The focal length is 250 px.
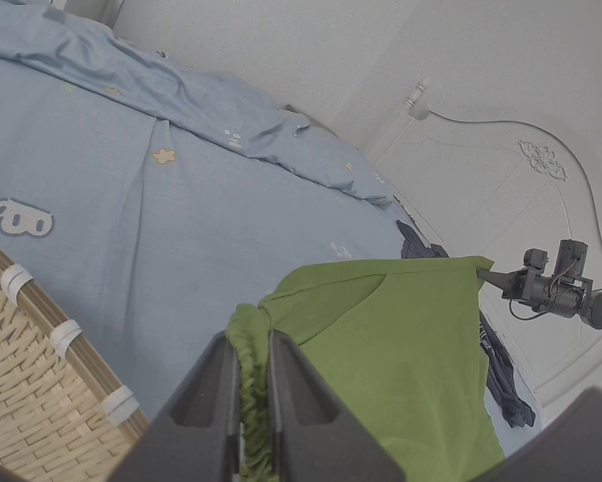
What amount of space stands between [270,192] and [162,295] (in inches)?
10.50

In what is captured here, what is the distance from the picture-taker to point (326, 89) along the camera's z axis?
1476mm

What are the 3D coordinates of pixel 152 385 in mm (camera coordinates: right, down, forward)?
(-83, 90, 121)

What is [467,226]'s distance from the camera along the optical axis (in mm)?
920

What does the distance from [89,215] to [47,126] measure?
0.482ft

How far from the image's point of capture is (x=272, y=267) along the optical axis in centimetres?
27.1

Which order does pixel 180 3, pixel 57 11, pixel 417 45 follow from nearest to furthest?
pixel 57 11, pixel 180 3, pixel 417 45

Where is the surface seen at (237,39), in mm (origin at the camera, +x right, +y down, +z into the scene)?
(-306, -1086, 1035)

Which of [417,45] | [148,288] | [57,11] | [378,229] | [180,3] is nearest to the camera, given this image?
[148,288]

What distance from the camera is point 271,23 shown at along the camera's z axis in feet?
3.404

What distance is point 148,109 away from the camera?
31.2 centimetres

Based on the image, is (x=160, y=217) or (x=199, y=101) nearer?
(x=160, y=217)

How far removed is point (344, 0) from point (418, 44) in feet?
1.693

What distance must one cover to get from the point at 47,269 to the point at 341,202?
1.888 ft

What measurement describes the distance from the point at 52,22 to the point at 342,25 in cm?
153.1

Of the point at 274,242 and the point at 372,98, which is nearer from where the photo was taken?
the point at 274,242

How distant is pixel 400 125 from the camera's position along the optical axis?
46.88 inches

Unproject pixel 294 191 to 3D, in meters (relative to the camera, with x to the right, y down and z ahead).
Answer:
(-0.011, -0.093, 0.463)

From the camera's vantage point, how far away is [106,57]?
26.3 cm

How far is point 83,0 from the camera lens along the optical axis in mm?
404

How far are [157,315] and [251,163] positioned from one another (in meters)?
0.343

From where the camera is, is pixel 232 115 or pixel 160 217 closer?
pixel 160 217

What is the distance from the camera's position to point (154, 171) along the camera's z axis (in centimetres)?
24.1
